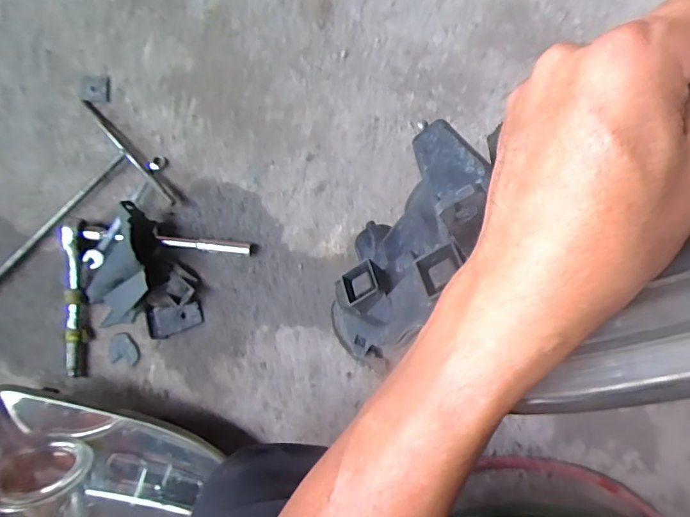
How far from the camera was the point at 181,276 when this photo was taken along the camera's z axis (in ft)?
1.847

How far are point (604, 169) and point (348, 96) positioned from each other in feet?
1.539

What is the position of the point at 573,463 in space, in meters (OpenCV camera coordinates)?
(0.273, 0.245, 0.547)

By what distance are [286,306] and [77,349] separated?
0.878 feet

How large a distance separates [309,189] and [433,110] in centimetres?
18.2

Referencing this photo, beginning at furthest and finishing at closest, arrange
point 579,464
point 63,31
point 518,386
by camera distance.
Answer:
point 63,31 → point 579,464 → point 518,386

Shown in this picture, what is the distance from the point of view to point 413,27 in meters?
0.573

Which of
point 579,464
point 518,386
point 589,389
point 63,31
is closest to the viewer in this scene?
point 518,386

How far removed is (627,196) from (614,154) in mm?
14

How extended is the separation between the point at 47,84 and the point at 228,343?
0.414 meters

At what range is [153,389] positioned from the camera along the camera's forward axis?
56.6 centimetres

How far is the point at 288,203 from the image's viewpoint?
1.880 feet

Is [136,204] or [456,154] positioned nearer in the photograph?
[456,154]

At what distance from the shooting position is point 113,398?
0.555m

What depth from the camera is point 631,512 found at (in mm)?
539

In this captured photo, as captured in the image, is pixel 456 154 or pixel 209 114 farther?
pixel 209 114

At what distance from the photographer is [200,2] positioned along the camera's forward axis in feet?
1.923

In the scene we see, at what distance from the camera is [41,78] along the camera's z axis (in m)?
0.598

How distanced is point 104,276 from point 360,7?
17.93 inches

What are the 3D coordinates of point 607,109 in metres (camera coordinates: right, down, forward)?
(0.082, -0.047, 0.144)

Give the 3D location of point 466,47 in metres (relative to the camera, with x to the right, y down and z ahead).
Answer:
(0.151, -0.263, 0.571)

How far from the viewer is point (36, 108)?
604mm

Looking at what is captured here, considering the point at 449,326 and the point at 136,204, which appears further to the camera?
the point at 136,204
